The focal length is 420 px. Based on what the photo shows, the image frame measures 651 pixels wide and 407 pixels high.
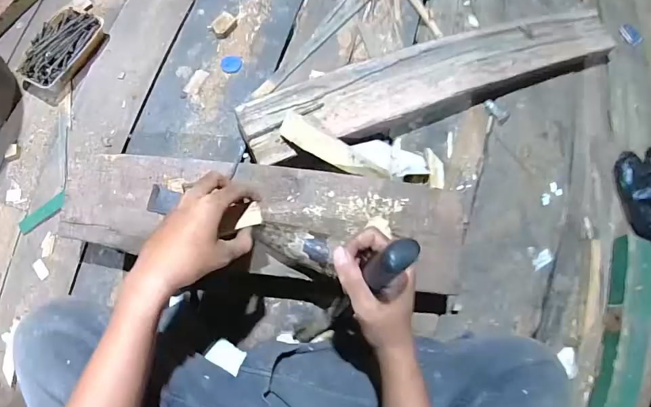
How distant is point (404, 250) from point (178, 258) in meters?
0.19

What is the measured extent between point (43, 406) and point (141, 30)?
661mm

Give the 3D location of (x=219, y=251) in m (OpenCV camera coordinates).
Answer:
(-0.097, 0.045, 0.373)

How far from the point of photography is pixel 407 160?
2.178 feet

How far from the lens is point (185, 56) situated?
67.4cm

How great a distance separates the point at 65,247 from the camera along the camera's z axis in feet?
1.90

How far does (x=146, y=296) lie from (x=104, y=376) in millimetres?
80

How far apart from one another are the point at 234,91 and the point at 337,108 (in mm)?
177

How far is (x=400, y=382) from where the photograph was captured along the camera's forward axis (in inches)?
14.16

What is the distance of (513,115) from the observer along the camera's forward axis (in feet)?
2.32

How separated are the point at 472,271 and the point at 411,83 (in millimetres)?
314

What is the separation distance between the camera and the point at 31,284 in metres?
0.56

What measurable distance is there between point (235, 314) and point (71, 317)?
27.3 centimetres

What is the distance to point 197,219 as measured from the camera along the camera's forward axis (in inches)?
14.19

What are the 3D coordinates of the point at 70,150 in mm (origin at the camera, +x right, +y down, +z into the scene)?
(-430, -105, 616)

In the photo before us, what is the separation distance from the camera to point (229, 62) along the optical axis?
678 millimetres

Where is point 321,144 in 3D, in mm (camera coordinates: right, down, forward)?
(-5, -84, 586)

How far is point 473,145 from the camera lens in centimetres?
70.1
